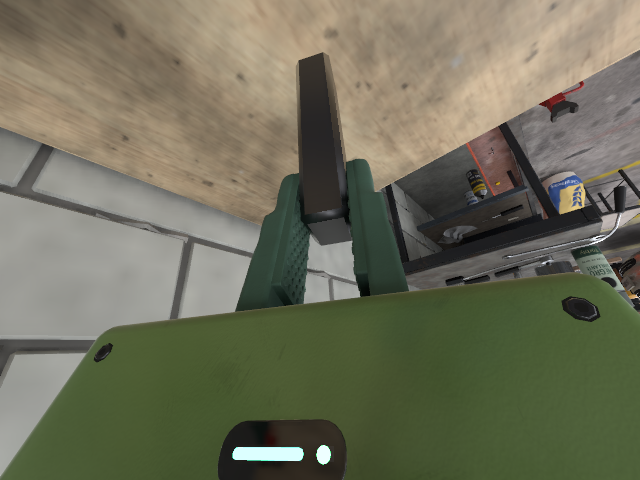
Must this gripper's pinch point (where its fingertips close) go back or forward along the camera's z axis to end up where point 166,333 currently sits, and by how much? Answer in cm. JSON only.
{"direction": "back", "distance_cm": 8.5}

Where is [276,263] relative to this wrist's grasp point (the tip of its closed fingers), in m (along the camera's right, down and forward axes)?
(-0.019, 0.047, -0.059)

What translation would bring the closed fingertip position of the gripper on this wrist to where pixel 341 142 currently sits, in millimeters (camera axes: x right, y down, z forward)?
(6, -11, -16)

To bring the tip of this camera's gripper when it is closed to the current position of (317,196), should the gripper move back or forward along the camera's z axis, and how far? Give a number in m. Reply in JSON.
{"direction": "back", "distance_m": 0.034}

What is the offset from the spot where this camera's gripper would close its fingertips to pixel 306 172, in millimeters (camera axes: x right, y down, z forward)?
(-11, 8, -27)

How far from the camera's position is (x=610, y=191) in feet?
7.140

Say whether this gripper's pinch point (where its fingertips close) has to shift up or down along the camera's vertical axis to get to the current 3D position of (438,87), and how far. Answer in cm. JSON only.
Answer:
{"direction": "up", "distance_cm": 15.7}

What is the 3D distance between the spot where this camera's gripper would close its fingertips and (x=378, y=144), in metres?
0.291

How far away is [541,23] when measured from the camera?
0.259 meters

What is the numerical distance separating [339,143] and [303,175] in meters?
0.025

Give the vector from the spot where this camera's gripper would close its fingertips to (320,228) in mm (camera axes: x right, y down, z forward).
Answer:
(-4, 34, -31)

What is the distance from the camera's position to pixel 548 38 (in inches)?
10.72

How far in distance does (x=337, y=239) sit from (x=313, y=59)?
0.115 m

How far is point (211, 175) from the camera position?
17.05 inches

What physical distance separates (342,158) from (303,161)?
19 millimetres

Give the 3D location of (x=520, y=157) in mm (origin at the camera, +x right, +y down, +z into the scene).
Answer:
(755, -310, 922)

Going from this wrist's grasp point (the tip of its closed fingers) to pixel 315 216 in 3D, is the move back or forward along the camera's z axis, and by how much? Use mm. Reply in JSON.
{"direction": "back", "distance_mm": 37}

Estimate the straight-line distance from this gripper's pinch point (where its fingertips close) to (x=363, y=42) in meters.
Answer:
0.218

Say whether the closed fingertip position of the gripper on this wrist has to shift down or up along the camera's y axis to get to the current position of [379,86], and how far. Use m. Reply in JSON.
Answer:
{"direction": "up", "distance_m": 0.154}

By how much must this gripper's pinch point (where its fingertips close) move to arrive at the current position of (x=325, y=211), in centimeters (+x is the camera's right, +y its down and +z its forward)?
(-0.2, 2.7, -3.8)
